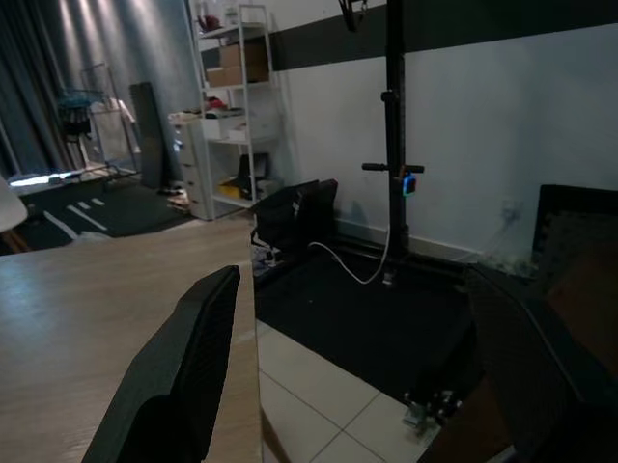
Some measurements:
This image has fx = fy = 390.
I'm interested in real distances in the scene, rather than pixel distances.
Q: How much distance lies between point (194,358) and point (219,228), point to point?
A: 64.9 centimetres.
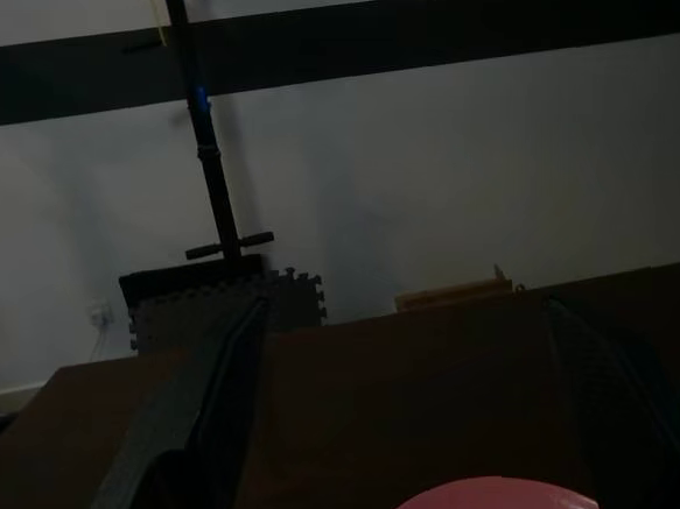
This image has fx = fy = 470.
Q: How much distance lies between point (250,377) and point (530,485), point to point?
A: 34.1 centimetres.
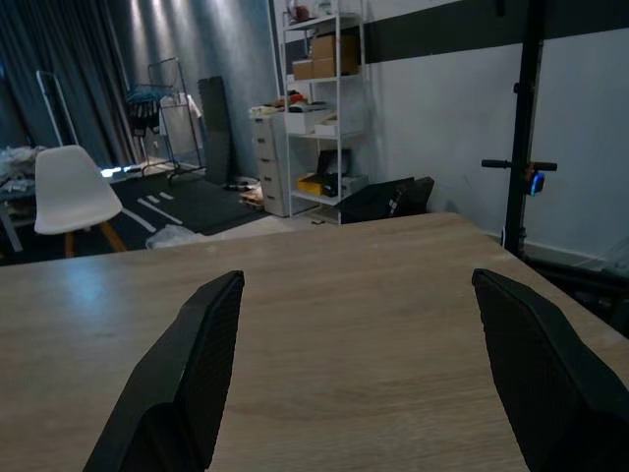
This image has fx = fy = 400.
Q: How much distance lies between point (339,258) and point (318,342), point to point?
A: 18.5 centimetres.
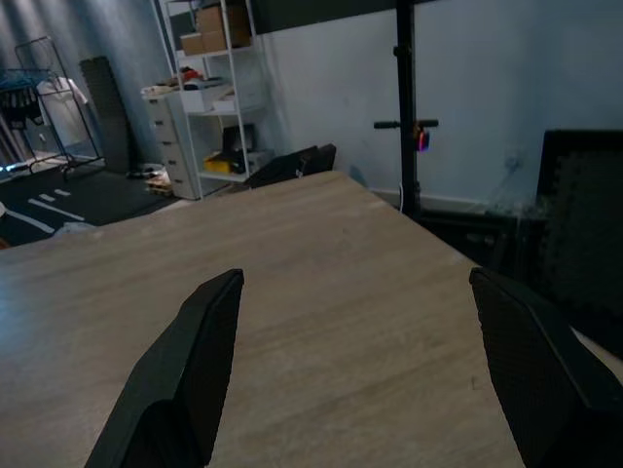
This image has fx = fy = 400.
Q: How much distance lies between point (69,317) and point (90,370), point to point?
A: 10.3 centimetres.
